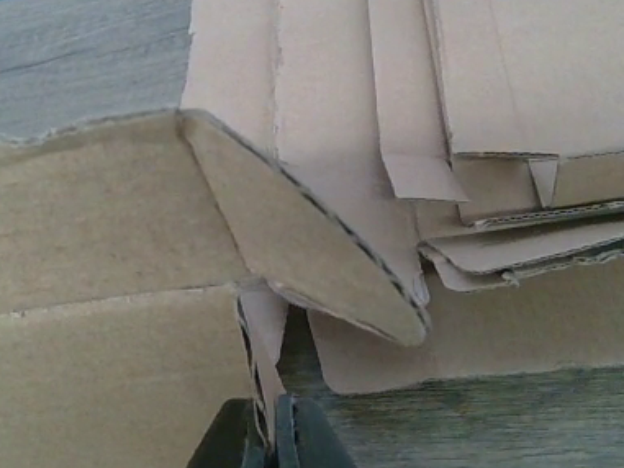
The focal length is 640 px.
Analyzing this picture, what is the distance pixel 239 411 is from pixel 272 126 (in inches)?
8.89

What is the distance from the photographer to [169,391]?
0.375 ft

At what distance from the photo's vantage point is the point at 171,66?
363 mm

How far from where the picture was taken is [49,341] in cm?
10.7

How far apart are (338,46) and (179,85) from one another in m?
0.093

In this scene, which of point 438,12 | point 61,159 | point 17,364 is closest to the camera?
point 61,159

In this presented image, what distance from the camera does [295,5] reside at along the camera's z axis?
0.349m

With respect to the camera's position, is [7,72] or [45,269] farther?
[7,72]

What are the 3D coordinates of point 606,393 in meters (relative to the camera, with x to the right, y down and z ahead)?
(0.094, 0.051, 0.215)

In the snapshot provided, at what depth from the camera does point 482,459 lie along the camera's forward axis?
0.210 m

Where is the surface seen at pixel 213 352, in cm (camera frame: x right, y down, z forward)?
(-1.7, 2.0, 10.8)

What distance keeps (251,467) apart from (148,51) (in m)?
0.345

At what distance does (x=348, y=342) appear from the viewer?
0.751 ft

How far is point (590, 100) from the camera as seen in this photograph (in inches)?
10.56

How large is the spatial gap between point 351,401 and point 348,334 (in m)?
0.023

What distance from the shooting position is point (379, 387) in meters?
0.214

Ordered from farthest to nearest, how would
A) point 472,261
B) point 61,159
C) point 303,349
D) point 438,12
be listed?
point 438,12, point 303,349, point 472,261, point 61,159

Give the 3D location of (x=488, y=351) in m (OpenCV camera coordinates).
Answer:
(0.056, 0.037, 0.212)

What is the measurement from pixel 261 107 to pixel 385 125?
2.94 inches

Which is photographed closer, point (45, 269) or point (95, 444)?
point (45, 269)

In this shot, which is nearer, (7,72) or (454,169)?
(454,169)

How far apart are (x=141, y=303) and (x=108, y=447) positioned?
0.040 m

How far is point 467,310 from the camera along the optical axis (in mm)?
224
